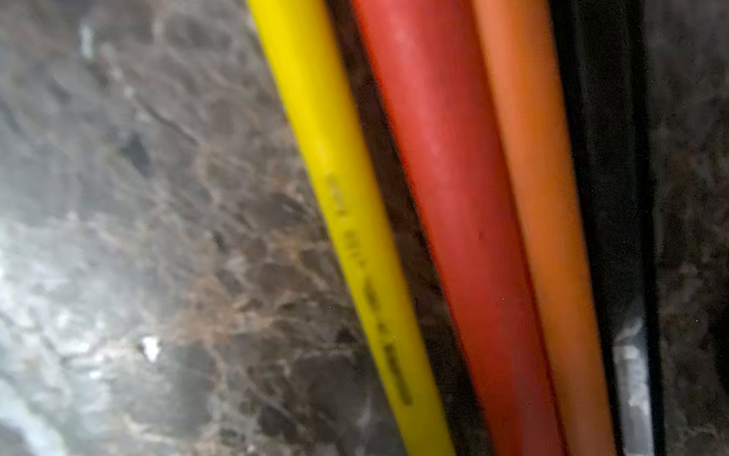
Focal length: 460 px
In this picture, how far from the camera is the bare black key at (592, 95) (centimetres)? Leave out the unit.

6.1

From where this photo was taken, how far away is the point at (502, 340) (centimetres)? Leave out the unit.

6.9

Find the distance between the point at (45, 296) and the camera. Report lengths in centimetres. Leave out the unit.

7.0

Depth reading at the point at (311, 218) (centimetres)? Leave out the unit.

7.1

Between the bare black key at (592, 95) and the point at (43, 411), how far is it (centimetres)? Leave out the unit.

9.3

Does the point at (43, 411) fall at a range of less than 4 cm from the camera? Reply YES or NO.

NO

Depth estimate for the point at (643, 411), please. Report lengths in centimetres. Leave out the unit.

8.3

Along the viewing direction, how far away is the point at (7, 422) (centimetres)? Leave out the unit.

7.6

